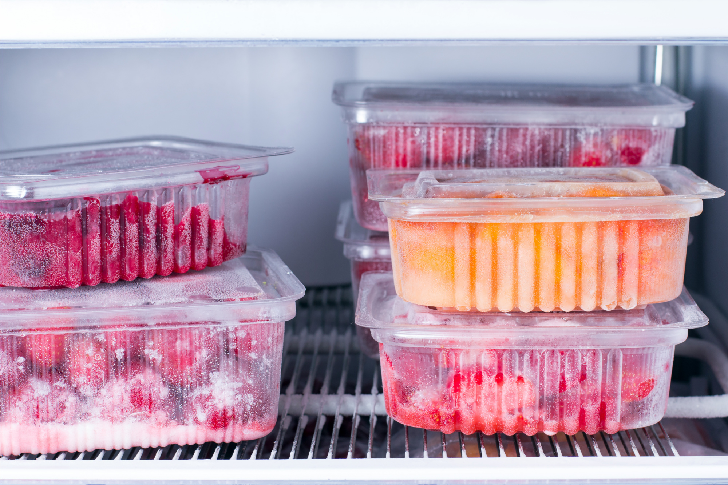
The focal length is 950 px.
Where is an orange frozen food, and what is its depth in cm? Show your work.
Pixel: (538, 237)
Opposite edges: (389, 237), (686, 234)
Size in the image = sqrt((686 - 389)^2 + (237 - 234)^2) = 297 px
Real size: about 13.6 cm
Distance from the camera = focal length * real size / size in the image = 950 * 13.6 / 297 = 43.5 cm
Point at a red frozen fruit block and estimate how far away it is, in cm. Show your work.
Pixel: (526, 389)
Opposite edges: (384, 387), (666, 389)
Size in the image = sqrt((666 - 384)^2 + (389 - 387)^2) = 282 px
Real size: about 13.4 cm
Distance from the camera = focal length * real size / size in the image = 950 * 13.4 / 282 = 45.1 cm
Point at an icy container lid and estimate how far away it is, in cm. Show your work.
Pixel: (509, 105)
Opposite edges: (335, 102), (690, 108)
Size in the image = sqrt((690 - 335)^2 + (108 - 102)^2) = 355 px
Real size: about 19.2 cm
Distance from the camera = focal length * real size / size in the image = 950 * 19.2 / 355 = 51.4 cm
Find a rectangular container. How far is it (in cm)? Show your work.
Pixel: (501, 128)
Opposite edges: (350, 134), (682, 119)
Size in the image = sqrt((682 - 350)^2 + (134 - 119)^2) = 332 px
Real size: about 17.8 cm
Distance from the camera = focal length * real size / size in the image = 950 * 17.8 / 332 = 50.9 cm
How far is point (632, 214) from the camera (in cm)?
43.0
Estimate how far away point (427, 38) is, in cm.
40.5
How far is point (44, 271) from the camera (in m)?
0.46
